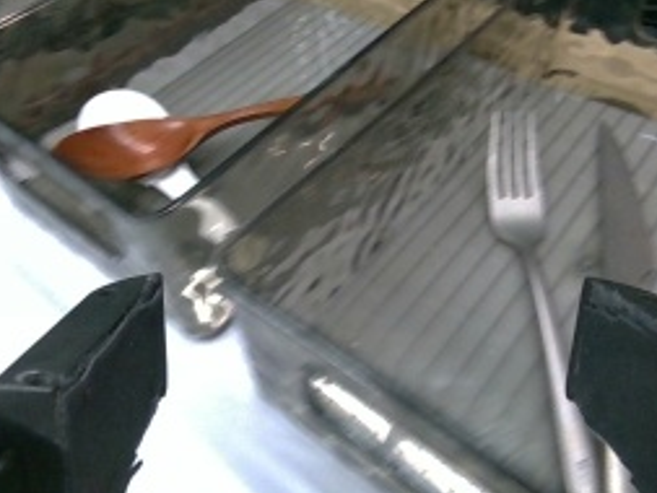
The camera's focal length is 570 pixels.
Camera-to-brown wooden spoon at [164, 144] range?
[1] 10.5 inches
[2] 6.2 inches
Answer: 1
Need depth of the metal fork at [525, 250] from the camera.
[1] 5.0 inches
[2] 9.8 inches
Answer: 2
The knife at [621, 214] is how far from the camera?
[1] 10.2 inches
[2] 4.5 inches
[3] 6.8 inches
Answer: 1
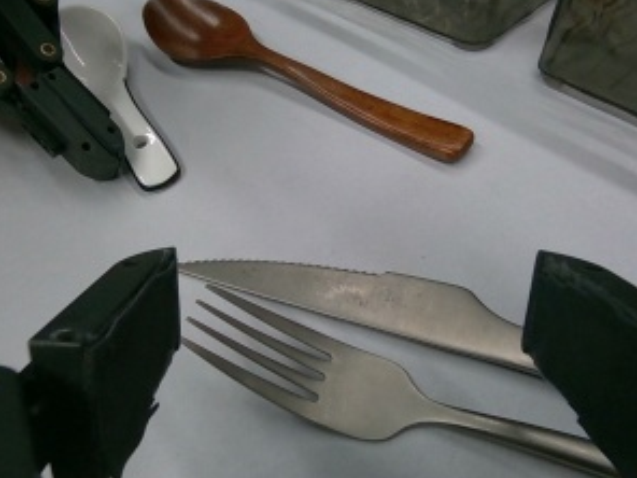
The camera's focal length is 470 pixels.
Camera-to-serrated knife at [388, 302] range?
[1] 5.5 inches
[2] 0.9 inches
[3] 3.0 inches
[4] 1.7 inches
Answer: 1
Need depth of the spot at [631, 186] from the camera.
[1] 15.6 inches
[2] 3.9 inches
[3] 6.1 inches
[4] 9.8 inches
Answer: 3
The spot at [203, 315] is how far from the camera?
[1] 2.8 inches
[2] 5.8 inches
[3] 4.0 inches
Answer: 2
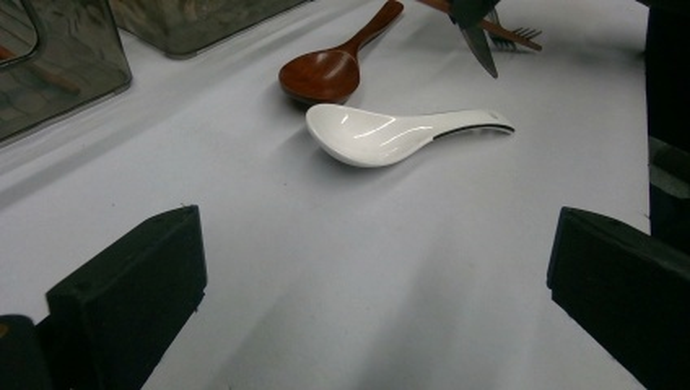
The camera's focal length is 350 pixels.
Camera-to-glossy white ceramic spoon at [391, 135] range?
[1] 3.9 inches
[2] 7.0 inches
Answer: 2
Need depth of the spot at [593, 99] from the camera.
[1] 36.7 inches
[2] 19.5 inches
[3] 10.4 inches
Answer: 3
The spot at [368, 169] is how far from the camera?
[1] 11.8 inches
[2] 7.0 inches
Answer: 2
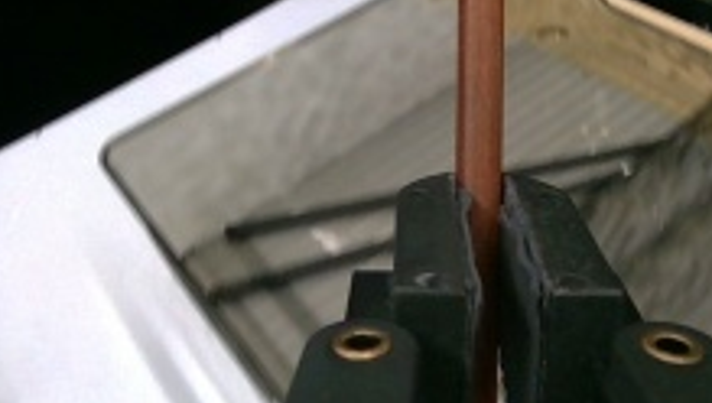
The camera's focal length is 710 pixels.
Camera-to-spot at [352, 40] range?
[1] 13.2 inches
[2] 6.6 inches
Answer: 1
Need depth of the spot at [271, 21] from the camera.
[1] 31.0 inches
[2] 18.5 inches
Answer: 2
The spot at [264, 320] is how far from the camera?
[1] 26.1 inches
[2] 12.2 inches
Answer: 2
